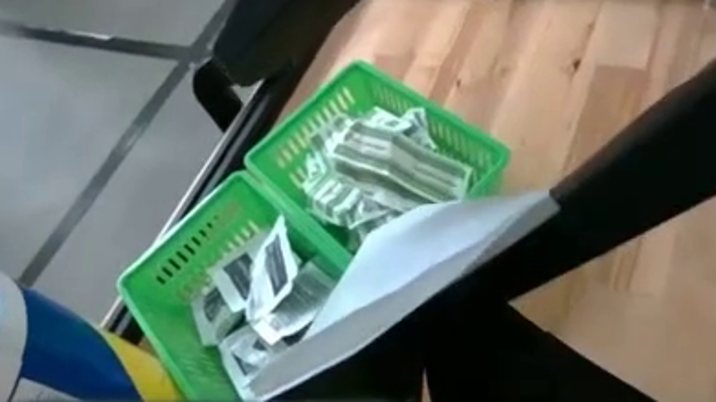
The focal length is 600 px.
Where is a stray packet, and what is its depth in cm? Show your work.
Location: (292, 316)
Opposite edges: (264, 340), (326, 274)
Span in pixels = √((326 − 264)² + (340 − 274)²) = 91 px
Actual span ≈ 5.3 cm
Distance from the camera = focal length × actual span / span in pixels = 600 × 5.3 / 91 = 34.9 cm
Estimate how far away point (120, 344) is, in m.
0.315
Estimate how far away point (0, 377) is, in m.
0.227
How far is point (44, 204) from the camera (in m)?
1.923
